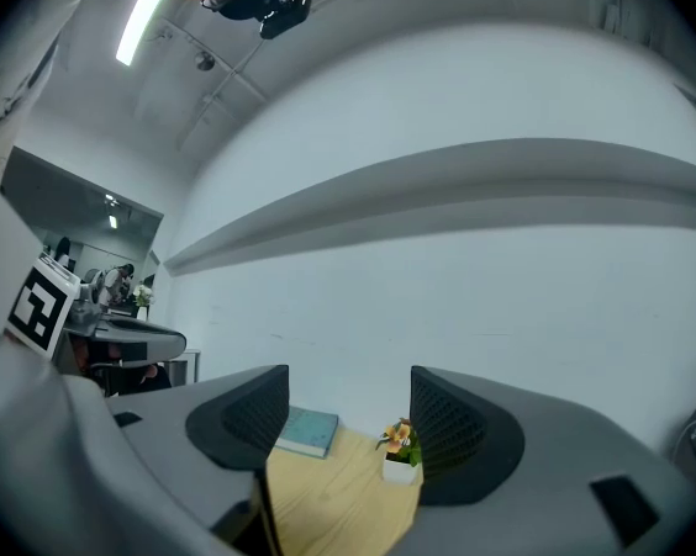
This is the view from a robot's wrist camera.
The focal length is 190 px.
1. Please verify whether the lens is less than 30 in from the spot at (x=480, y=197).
yes
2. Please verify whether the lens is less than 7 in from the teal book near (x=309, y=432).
no
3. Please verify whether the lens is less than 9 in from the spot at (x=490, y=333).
no
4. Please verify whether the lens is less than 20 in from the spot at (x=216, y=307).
no
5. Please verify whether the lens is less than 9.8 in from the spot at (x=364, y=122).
no
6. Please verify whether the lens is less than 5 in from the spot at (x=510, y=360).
no
